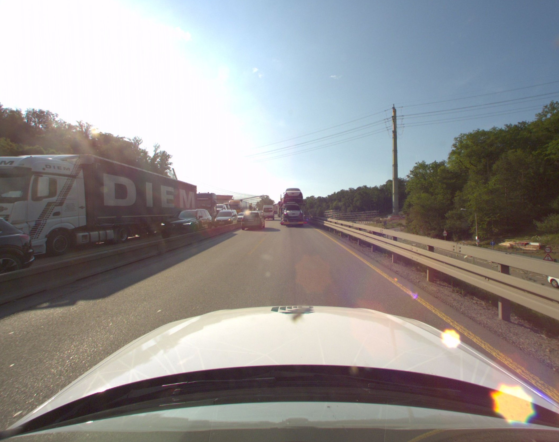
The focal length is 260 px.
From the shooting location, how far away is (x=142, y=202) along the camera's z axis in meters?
15.5

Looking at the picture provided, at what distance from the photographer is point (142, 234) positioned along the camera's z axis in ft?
51.1

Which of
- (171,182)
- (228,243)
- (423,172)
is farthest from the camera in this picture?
(423,172)

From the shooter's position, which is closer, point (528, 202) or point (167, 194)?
point (167, 194)

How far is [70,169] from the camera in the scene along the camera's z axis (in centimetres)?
1046

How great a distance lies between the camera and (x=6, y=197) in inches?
340

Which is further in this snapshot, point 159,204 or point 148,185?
point 159,204

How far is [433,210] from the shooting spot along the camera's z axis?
2369 inches

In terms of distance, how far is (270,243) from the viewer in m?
11.8

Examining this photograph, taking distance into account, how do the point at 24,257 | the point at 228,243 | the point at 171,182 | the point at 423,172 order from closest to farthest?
the point at 24,257 < the point at 228,243 < the point at 171,182 < the point at 423,172

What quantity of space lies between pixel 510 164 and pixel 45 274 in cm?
6453

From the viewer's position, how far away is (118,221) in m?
13.3

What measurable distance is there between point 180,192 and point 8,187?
11182mm

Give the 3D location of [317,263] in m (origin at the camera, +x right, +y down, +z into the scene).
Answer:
(1.07, 1.18, 7.32)

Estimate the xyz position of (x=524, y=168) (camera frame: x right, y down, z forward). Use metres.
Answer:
(46.57, -9.78, 46.89)

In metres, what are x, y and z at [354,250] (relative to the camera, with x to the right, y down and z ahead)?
(2.75, 1.06, 9.41)

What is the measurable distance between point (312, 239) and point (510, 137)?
2647 inches

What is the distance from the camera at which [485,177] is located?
187 feet

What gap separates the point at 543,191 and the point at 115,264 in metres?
63.9

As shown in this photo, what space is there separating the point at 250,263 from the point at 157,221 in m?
12.2

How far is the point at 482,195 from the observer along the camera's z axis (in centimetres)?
4769

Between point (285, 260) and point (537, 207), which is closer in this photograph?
point (285, 260)

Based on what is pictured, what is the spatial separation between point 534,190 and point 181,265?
2412 inches
